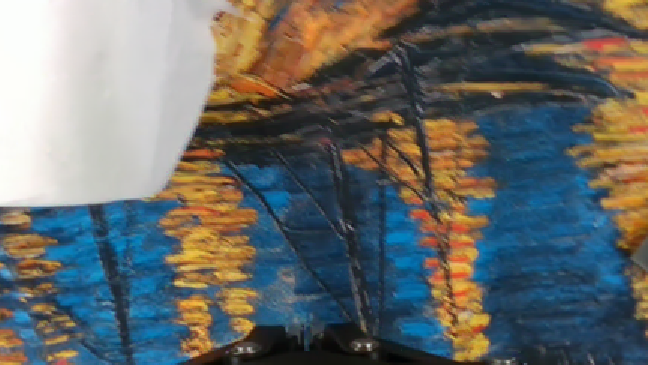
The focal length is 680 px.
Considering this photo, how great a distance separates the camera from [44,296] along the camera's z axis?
40.5cm

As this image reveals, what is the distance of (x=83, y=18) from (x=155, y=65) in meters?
0.041

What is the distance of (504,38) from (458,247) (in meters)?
0.120

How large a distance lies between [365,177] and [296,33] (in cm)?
9.1

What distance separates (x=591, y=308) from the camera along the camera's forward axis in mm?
397

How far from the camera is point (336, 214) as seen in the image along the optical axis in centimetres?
39.3

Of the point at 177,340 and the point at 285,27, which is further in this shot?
the point at 177,340

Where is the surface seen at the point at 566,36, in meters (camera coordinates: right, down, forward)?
(0.133, -0.080, 0.373)

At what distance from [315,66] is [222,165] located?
7.8 cm

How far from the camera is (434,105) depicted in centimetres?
38.2

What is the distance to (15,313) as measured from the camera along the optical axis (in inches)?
16.02

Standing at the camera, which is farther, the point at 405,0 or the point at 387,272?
the point at 387,272

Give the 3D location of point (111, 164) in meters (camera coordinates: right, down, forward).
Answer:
(-0.098, -0.008, 0.312)

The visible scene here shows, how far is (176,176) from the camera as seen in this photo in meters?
0.392

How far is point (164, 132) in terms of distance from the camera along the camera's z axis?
13.22 inches

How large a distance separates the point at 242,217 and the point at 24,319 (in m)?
0.146

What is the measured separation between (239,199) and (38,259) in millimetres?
125

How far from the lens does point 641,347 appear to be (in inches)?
15.74

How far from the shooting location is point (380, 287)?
400mm

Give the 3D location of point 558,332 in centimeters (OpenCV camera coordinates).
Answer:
(13.6, 8.7, 40.0)
